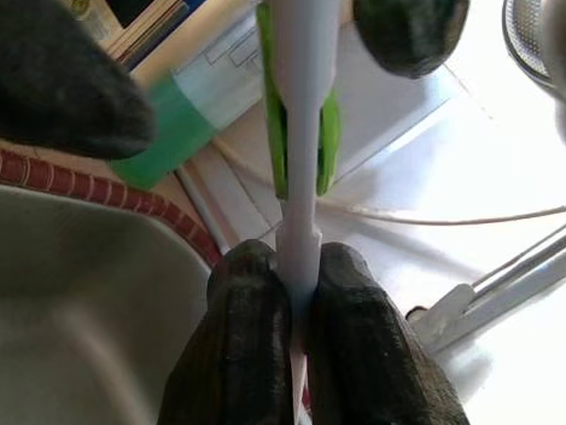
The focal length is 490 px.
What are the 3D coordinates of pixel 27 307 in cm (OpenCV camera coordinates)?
(-20.7, 7.7, 37.1)

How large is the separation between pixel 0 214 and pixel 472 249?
385 millimetres

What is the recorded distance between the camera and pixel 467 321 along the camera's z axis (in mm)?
443

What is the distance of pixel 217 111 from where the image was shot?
35.1 centimetres

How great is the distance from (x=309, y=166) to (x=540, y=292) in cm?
43.2

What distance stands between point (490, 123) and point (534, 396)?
247 millimetres

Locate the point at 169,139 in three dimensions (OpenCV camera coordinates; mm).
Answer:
(-85, -54, 354)

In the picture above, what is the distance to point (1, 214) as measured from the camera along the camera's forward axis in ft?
0.879

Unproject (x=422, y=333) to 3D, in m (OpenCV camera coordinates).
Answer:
(0.112, 0.098, 0.392)

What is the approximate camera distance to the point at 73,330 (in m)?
0.410

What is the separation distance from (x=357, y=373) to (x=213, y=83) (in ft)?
1.007

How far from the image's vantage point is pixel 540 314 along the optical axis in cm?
43.3

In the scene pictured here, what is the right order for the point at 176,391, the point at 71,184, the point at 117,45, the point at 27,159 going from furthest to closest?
the point at 117,45, the point at 71,184, the point at 27,159, the point at 176,391

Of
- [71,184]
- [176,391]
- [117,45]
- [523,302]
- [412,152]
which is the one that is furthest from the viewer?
[412,152]

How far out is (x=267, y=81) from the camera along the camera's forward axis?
0.072 meters

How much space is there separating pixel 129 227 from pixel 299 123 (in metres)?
0.334

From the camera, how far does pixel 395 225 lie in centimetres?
47.4

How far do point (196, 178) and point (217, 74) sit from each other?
7.63 inches

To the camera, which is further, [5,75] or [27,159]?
[27,159]

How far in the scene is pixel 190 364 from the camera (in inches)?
2.52

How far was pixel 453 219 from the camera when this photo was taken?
0.419 m

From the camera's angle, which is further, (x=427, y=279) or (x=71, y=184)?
(x=427, y=279)

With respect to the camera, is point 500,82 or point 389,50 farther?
point 500,82
